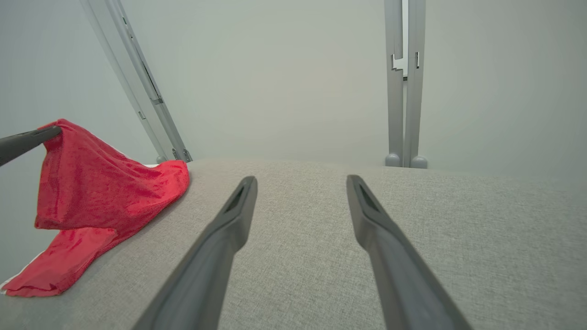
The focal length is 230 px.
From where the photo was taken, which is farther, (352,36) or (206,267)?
(352,36)

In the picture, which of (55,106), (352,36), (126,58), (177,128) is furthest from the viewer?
(177,128)

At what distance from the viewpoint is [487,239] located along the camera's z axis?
0.671ft

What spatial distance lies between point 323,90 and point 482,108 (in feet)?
1.257

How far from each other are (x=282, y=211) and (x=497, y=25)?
1.751 ft

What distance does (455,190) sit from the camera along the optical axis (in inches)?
11.01

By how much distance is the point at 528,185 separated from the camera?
0.265 metres

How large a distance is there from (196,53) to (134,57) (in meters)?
0.365

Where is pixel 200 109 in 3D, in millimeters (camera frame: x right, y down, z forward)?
(-396, -232, 969)

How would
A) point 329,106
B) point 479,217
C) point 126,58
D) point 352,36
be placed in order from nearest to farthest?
1. point 479,217
2. point 352,36
3. point 329,106
4. point 126,58

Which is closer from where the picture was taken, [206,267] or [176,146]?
[206,267]

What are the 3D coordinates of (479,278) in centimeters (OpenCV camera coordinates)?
(15.0, 9.2, 17.6)

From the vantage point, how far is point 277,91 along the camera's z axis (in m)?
0.737

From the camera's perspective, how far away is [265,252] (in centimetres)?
24.9

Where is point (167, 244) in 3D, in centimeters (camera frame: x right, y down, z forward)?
(-16.7, 10.7, 29.9)

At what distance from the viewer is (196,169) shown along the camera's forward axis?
1.723 ft

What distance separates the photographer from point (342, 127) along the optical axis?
68.8 cm

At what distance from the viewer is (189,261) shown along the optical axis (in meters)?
0.066

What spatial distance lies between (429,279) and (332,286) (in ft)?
0.513

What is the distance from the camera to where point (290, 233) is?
26.7 centimetres

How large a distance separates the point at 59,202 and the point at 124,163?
0.324 feet

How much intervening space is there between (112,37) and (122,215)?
3.146 ft

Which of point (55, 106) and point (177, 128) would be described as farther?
point (177, 128)
